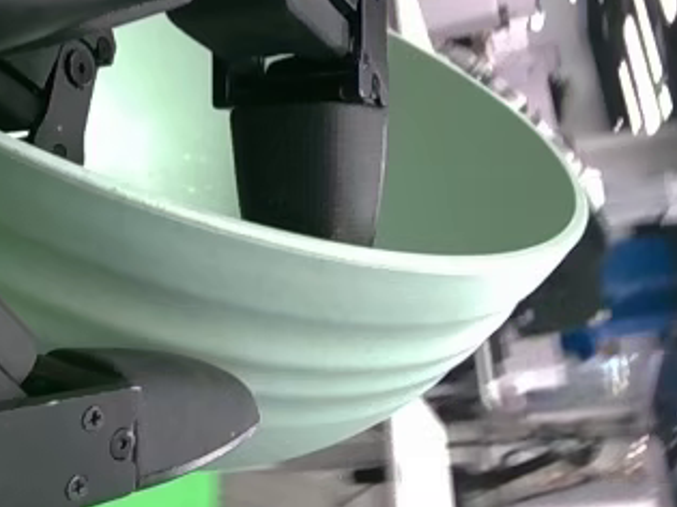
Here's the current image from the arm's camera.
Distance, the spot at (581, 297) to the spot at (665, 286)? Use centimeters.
348.9 cm
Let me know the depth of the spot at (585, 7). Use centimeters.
613.1 cm
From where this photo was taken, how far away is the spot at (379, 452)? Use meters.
1.963 m
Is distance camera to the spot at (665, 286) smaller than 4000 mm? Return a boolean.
false
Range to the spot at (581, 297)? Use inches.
137.7 in
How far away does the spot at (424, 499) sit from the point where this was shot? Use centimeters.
181.2 cm
